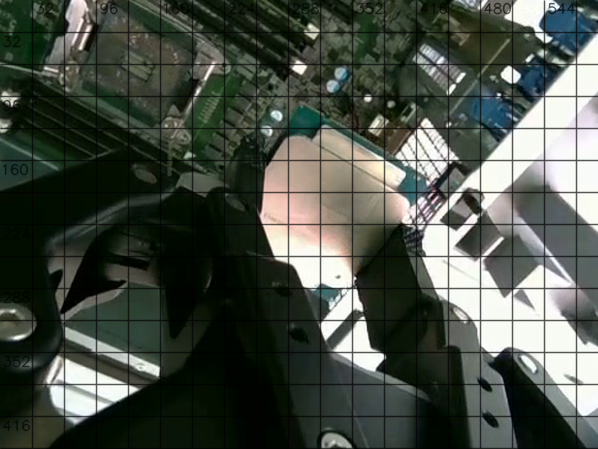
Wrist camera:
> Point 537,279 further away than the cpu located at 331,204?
yes
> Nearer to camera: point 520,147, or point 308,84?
point 520,147
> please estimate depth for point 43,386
approximately 0.064 meters
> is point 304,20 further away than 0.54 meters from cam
no
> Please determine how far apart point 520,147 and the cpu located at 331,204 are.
approximately 0.095 meters
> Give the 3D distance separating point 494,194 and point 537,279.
approximately 0.263 meters
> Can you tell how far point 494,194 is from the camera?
approximately 0.203 meters
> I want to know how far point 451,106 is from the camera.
approximately 0.230 meters
